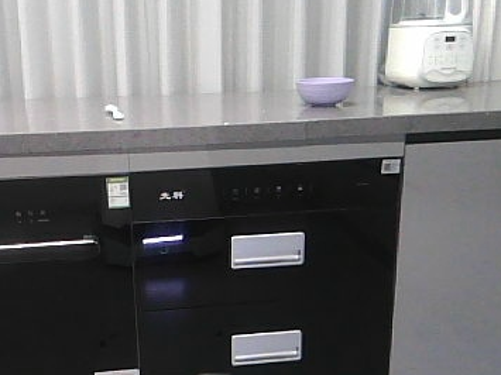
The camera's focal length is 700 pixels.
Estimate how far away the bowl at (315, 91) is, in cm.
153.7
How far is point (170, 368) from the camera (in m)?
1.57
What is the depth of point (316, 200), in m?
1.49
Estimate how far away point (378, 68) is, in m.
2.05
